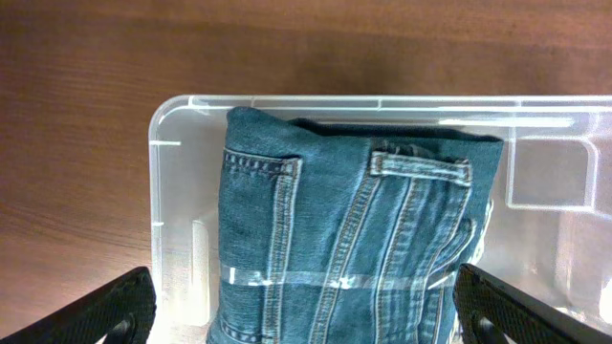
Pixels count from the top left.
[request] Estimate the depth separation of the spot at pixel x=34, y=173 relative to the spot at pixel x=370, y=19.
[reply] 6.0 cm
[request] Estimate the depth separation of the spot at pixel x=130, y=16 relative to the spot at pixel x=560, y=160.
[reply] 5.0 cm
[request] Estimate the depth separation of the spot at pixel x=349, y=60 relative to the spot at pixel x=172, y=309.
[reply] 8.8 cm
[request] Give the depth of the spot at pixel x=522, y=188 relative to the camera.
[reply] 30.6 cm
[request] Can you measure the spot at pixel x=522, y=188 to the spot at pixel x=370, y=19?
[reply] 22.9 cm
